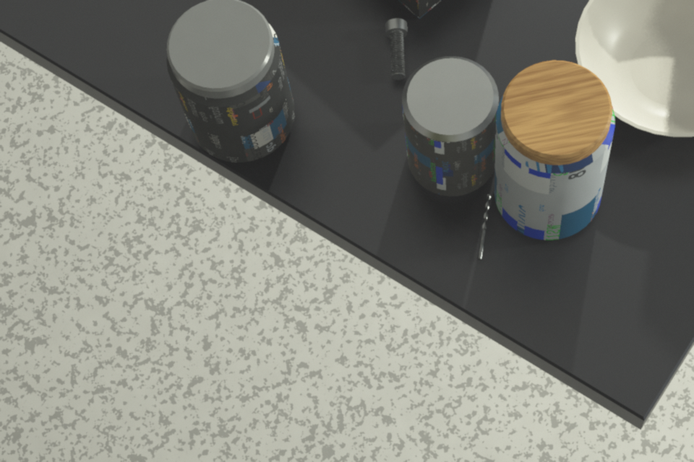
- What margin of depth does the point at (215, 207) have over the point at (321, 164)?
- roughly 812 mm
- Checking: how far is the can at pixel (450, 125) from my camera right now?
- roughly 1121 mm
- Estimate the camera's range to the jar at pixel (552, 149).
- roughly 1058 mm
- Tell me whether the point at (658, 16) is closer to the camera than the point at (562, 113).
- no
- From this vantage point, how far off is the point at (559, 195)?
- roughly 1110 mm
